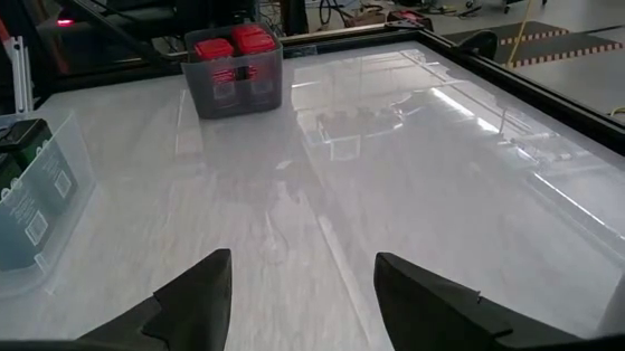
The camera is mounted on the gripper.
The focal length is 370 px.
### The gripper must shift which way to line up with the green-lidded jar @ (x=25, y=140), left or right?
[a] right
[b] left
b

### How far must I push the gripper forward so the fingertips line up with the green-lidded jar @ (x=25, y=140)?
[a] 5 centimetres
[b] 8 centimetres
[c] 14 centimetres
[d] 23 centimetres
d

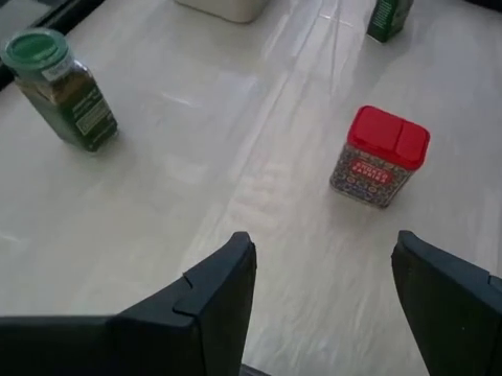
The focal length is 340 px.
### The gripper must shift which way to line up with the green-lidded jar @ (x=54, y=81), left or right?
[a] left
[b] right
a

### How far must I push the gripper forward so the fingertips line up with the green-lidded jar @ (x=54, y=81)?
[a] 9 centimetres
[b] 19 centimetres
b

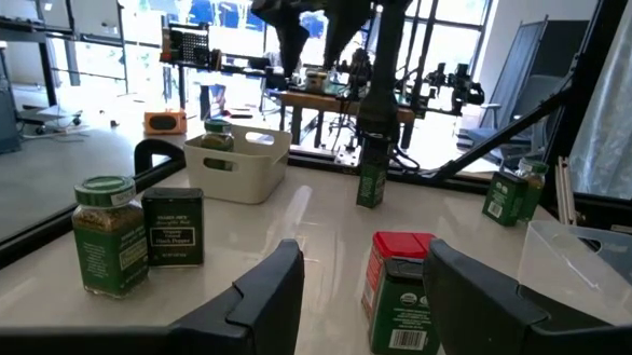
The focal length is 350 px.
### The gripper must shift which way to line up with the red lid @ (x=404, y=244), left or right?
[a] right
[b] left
a

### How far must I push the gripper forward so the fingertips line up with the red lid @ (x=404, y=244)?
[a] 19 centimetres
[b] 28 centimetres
a

